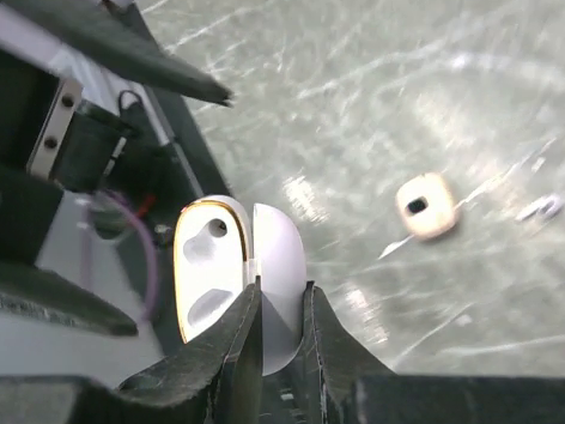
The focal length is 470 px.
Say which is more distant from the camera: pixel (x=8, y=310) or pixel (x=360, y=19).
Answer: pixel (x=360, y=19)
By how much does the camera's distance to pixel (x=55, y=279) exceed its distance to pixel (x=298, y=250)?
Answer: 0.051 metres
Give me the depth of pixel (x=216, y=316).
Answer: 0.148 metres
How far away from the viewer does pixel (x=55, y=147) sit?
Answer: 0.214 metres
